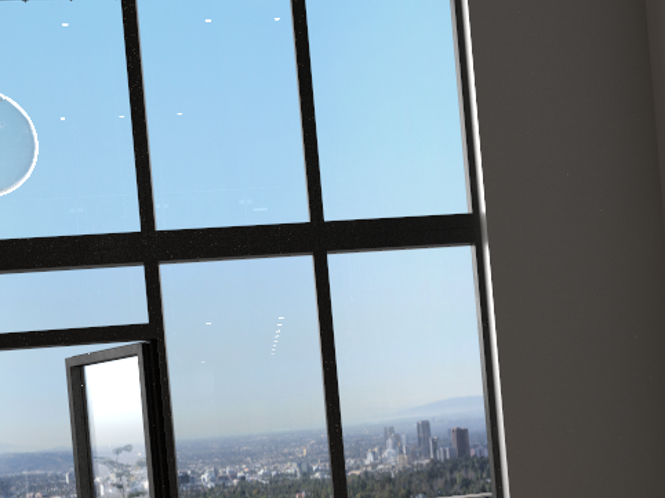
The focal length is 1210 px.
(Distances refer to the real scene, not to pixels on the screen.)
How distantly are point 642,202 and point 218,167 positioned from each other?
87.7 inches

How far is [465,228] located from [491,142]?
0.46 meters

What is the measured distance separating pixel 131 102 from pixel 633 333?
283 centimetres

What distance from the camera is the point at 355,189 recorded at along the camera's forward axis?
6.53m

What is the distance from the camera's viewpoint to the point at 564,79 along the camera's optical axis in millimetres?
6428

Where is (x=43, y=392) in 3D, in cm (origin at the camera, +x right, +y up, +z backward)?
(-548, -277, -2351)

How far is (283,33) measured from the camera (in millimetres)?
6637

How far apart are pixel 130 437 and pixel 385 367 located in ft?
4.61

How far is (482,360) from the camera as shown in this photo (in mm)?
6407

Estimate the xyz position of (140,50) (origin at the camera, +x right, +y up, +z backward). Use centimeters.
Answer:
(-96, 98, -647)

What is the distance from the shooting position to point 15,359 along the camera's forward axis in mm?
23537

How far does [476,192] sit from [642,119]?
0.96m

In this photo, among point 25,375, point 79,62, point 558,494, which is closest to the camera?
point 558,494

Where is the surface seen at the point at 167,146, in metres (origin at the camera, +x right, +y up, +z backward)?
(-0.84, 0.51, -6.50)

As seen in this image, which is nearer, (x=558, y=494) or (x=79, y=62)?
(x=558, y=494)

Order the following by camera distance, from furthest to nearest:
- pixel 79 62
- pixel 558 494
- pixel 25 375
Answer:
pixel 25 375, pixel 79 62, pixel 558 494

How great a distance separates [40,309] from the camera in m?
6.33

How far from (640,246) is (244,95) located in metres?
2.22

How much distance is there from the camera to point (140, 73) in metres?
6.44

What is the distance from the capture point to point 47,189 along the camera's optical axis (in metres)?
6.43

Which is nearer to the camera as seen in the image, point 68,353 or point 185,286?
point 185,286

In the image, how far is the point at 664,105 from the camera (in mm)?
6286

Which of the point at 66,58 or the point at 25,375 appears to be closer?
the point at 66,58
